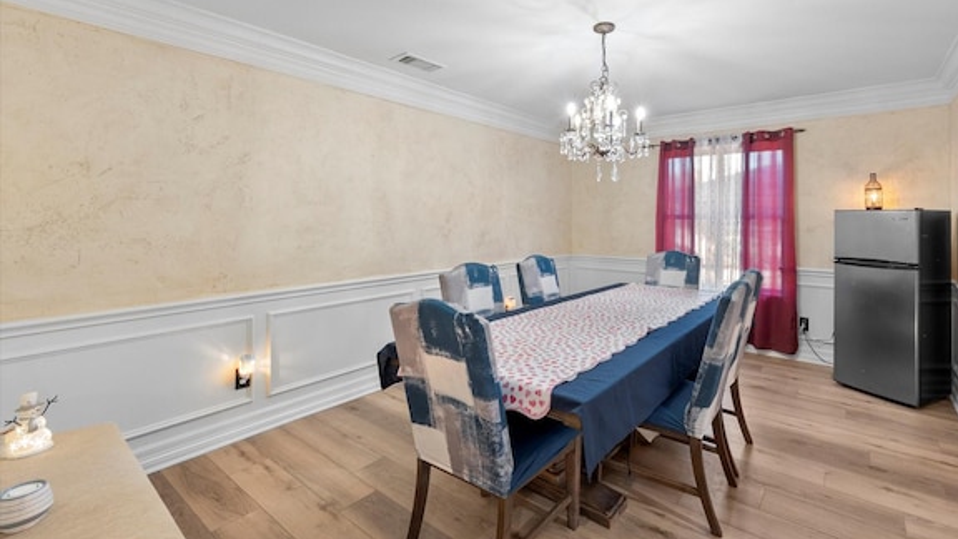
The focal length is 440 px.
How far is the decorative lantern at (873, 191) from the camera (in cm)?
379.1
